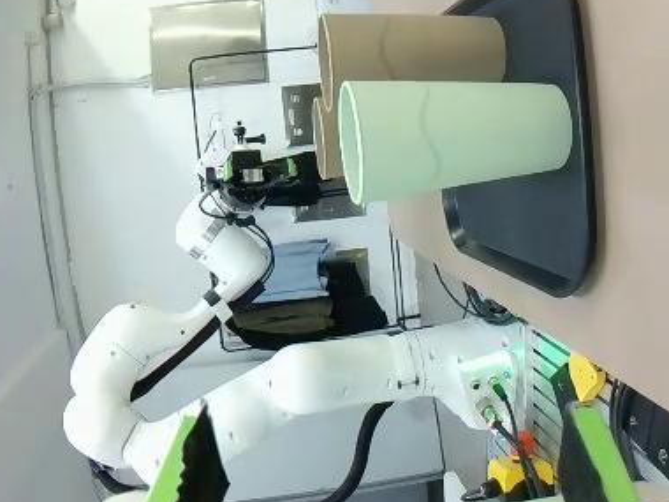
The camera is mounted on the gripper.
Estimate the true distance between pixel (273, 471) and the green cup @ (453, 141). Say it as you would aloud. four hundred thirty-three centimetres
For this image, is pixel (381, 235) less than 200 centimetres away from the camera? no
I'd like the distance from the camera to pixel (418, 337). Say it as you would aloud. ninety-eight centimetres
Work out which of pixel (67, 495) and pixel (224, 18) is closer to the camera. pixel (67, 495)
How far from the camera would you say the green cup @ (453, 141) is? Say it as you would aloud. forty-one centimetres
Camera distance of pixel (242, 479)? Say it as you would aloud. four hundred thirty-eight centimetres
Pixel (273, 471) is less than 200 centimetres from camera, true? no
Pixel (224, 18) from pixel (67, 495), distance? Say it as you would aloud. three hundred twenty-three centimetres
